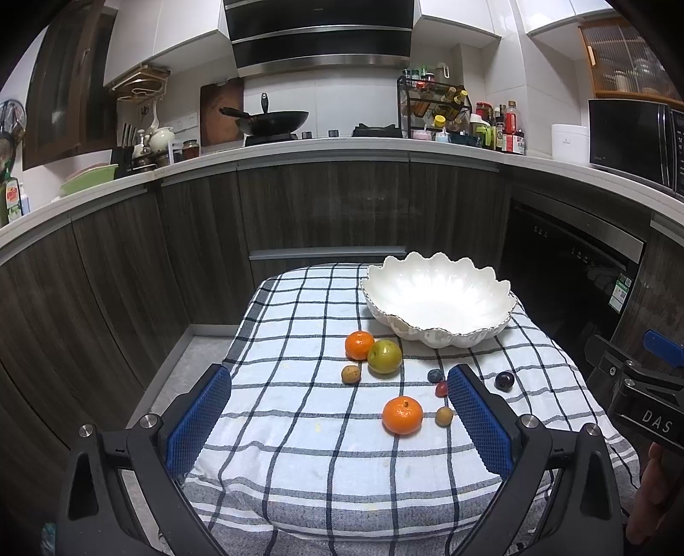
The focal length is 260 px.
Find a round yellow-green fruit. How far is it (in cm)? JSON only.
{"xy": [383, 359], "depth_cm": 33.7}
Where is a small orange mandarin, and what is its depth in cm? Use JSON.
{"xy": [357, 344], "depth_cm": 37.4}
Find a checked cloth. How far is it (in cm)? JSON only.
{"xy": [298, 468], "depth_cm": 23.1}
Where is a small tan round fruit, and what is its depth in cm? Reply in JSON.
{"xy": [350, 373], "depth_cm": 33.6}
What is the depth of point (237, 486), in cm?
20.1
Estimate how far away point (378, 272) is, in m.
0.523
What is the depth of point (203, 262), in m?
0.964
